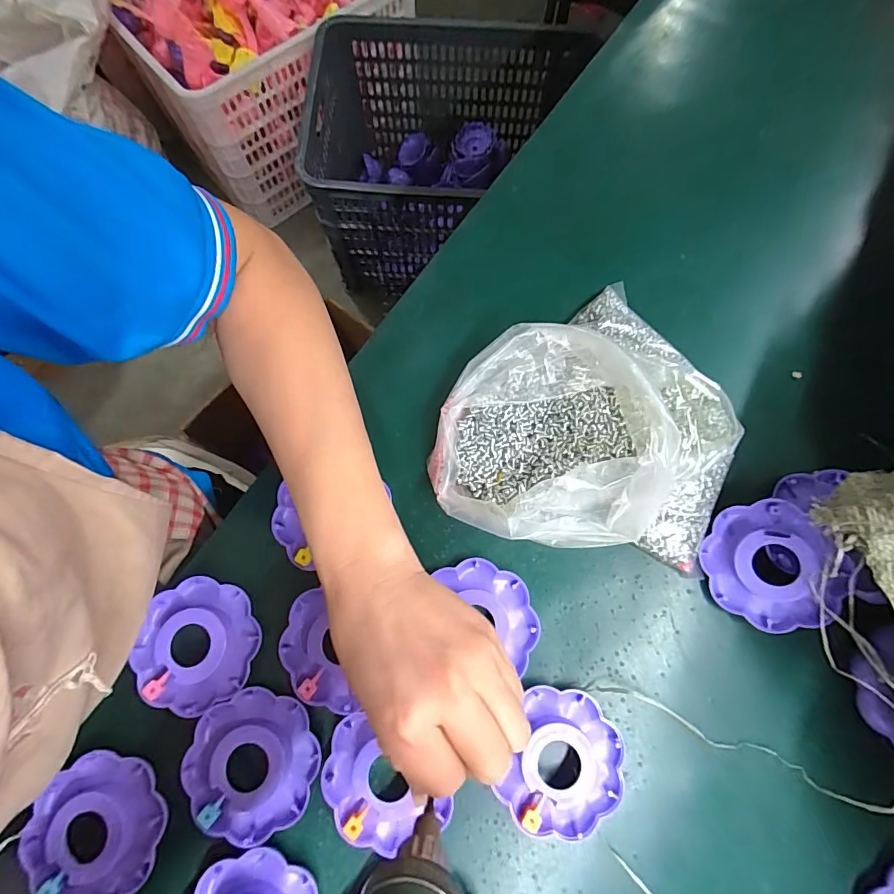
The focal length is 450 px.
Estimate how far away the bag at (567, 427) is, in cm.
33.3
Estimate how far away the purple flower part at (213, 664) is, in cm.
31.3
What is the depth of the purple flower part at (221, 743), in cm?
29.4
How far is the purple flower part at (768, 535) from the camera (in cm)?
31.4
